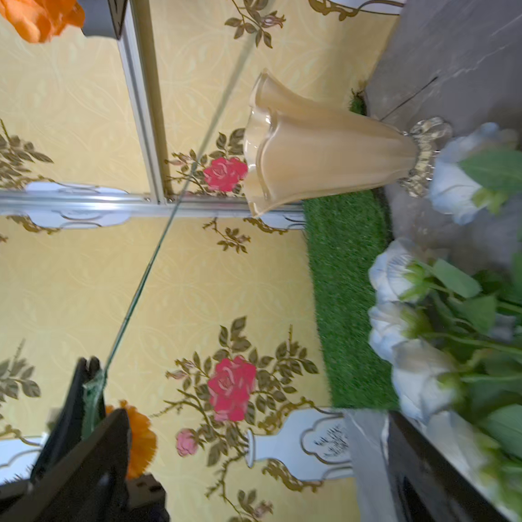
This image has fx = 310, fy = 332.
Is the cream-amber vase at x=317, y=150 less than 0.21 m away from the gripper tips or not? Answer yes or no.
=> No
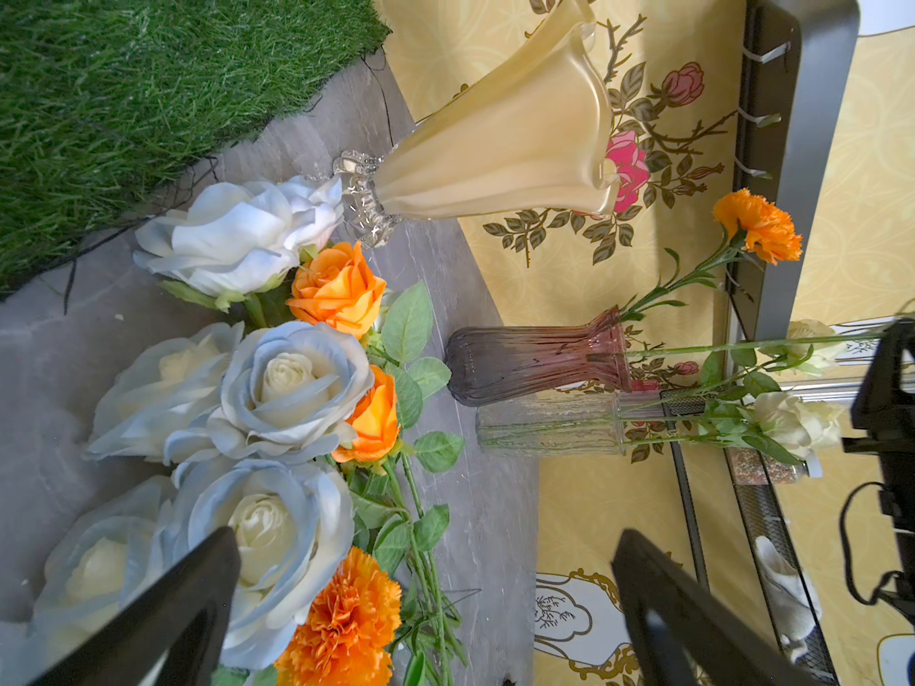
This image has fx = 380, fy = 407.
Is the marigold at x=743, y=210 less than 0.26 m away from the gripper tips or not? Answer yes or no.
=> No
